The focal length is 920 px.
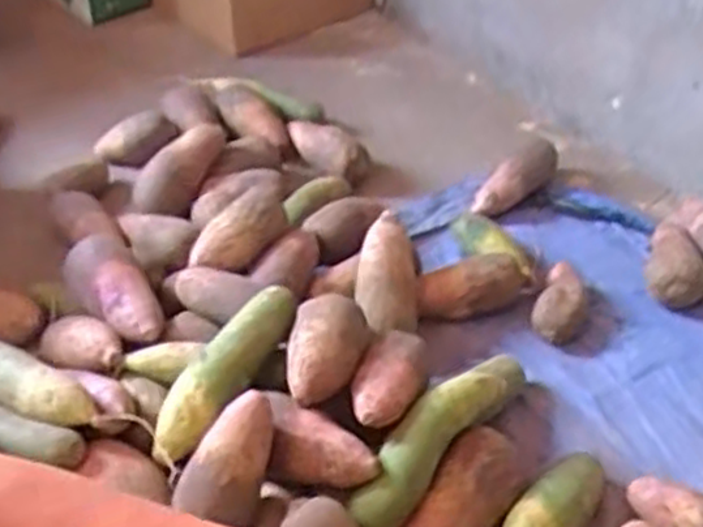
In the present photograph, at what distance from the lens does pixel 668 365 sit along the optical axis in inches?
42.55

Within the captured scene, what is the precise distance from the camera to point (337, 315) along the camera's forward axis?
2.984 feet

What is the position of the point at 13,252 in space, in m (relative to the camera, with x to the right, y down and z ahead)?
(-0.439, -0.014, 1.196)

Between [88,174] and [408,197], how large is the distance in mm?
453

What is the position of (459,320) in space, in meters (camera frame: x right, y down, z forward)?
(0.133, 0.070, 1.123)

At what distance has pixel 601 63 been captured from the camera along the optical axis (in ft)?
4.466

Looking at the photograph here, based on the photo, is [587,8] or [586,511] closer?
[586,511]

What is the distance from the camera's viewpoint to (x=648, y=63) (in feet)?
4.215

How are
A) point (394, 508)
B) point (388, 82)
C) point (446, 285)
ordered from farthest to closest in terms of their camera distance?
point (388, 82) > point (446, 285) > point (394, 508)

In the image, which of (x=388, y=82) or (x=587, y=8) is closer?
(x=587, y=8)

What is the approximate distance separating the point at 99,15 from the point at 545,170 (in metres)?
0.873

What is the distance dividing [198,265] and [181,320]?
2.69 inches

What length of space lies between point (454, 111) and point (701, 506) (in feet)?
2.806

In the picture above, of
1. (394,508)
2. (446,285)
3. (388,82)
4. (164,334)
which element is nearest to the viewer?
(394,508)

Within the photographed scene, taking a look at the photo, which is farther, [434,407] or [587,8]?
[587,8]

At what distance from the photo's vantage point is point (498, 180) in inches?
51.03

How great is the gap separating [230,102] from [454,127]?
0.386 metres

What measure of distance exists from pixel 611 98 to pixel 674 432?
563mm

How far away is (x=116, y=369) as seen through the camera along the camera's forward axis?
0.977 metres

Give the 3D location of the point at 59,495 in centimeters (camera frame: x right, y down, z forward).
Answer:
(-11.5, 9.1, 36.2)

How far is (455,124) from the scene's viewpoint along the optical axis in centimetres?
153.8

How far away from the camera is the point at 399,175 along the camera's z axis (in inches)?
52.40

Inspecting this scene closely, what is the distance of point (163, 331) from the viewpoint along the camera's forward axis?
39.68 inches
